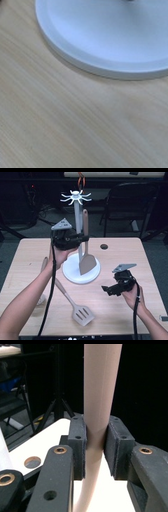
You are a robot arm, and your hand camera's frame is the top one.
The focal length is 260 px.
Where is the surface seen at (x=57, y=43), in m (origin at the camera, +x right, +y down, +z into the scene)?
(-0.026, -0.040, 0.261)

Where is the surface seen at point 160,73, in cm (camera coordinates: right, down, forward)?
(7.1, -1.0, 23.9)

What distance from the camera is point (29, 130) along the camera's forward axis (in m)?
0.225

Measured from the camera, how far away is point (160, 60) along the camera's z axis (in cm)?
24.2

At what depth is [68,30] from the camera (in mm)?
269

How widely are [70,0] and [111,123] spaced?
0.148 metres

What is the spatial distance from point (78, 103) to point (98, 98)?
0.062 feet

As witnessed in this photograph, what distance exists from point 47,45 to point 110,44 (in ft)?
0.217

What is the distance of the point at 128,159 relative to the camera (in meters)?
0.206

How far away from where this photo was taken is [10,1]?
0.312m

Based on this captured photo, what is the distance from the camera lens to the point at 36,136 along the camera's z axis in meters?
0.222

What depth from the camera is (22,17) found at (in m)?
0.297

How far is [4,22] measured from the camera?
0.296 metres

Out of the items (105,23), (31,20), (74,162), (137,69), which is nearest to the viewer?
(74,162)

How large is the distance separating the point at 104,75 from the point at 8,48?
4.15 inches

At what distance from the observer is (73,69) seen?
10.06 inches

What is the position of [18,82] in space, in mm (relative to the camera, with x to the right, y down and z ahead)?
(-63, -1, 252)

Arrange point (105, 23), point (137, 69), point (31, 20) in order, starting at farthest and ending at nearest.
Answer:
point (31, 20), point (105, 23), point (137, 69)

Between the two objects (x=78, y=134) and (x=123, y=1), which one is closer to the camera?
(x=78, y=134)

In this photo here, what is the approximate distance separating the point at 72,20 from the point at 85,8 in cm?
2.1

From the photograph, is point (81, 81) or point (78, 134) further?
point (81, 81)

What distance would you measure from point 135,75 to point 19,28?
0.138 metres
